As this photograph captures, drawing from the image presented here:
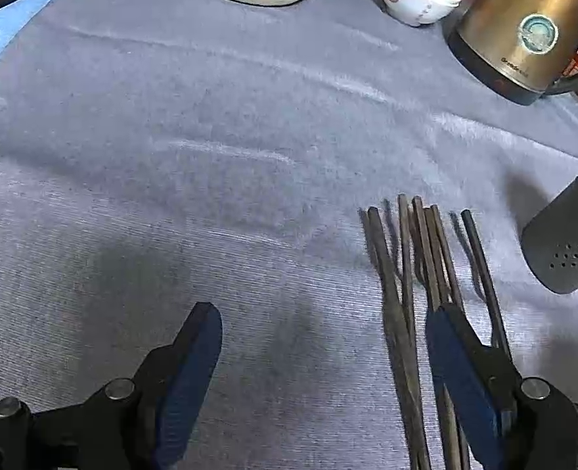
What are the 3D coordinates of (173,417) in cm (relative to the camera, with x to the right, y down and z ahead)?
(-2.5, 3.8, 7.7)

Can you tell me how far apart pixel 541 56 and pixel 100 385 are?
547 mm

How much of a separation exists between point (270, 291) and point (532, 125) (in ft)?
1.400

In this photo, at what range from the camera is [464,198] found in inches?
12.21

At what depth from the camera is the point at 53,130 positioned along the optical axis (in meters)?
0.227

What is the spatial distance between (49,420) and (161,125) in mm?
221

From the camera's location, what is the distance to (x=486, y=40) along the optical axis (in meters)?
0.422

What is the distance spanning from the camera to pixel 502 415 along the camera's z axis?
67mm

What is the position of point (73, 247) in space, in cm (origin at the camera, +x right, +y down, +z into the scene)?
(-11.6, 0.8, 19.5)

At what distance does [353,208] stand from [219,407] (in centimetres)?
15.5

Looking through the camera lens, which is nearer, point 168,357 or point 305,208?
point 168,357

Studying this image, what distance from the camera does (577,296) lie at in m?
0.292

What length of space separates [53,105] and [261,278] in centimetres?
18.8

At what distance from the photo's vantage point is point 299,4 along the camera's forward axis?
16.37 inches

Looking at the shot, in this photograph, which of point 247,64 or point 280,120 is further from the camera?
point 247,64

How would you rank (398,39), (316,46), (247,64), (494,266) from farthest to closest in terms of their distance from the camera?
1. (398,39)
2. (316,46)
3. (247,64)
4. (494,266)

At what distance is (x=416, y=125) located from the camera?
346 millimetres

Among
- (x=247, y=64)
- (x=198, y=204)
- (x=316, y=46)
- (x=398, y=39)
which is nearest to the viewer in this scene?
(x=198, y=204)

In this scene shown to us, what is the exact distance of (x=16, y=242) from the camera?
0.185 metres

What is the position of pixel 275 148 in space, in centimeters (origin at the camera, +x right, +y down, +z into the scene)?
(-1.0, -6.0, 27.6)

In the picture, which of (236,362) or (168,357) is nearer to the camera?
(168,357)

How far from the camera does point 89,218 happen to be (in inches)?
8.14
